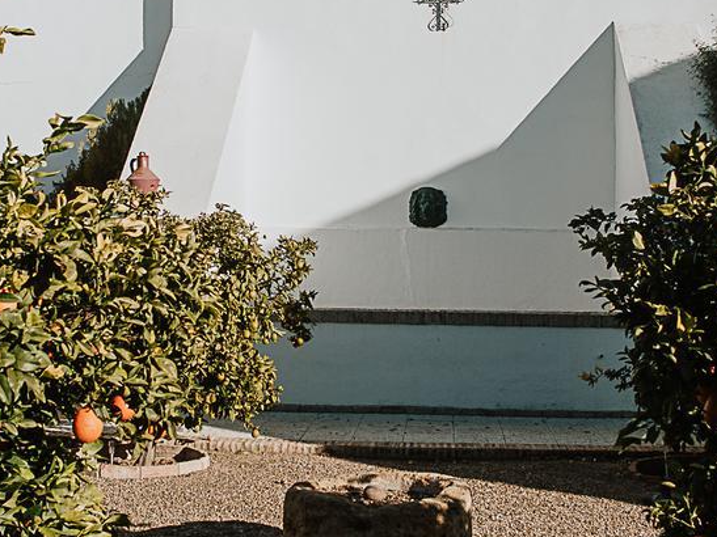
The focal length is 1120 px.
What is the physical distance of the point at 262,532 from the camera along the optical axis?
6551mm

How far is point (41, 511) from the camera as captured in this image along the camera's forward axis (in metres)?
3.39

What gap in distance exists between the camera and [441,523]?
17.2 ft

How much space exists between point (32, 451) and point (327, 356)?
7760mm

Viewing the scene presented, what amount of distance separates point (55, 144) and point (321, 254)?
8.29 metres

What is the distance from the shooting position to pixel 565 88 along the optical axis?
11.8m

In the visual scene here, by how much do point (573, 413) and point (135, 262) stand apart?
7673 millimetres

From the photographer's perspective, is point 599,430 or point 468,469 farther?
point 599,430

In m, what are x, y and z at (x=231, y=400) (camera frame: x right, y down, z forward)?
(-0.89, 0.91, 7.95)

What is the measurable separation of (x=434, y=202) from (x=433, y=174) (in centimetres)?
31

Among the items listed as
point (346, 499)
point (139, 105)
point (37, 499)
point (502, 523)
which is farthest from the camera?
point (139, 105)

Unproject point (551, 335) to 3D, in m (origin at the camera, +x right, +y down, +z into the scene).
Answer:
(1.89, 0.65, 11.20)

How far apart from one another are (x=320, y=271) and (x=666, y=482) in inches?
330

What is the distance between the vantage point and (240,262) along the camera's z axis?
28.3 ft

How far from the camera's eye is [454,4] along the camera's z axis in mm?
11717

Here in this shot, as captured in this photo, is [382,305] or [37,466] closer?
[37,466]

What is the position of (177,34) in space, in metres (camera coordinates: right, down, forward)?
(-1.97, -2.54, 11.99)

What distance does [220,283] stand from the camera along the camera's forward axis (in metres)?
8.08

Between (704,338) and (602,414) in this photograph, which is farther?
(602,414)

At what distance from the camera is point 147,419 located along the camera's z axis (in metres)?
3.79

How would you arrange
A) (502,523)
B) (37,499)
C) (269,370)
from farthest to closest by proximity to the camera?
(269,370)
(502,523)
(37,499)

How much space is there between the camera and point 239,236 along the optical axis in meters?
9.15

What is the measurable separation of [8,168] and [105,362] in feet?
2.30
